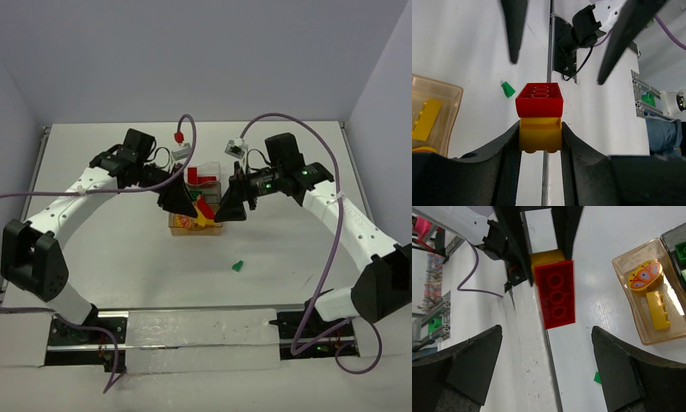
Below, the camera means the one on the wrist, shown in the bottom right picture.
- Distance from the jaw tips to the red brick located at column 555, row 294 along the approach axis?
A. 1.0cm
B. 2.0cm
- B. 2.0cm
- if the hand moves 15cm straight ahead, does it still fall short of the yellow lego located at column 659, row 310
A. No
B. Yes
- A. No
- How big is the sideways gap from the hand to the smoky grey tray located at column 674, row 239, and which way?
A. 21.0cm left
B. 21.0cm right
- B. 21.0cm right
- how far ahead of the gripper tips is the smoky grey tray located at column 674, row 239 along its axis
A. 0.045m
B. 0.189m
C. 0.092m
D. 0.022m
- B. 0.189m
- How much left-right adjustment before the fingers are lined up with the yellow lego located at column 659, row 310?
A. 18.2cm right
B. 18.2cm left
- A. 18.2cm right
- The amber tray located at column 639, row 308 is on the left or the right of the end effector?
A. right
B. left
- A. right
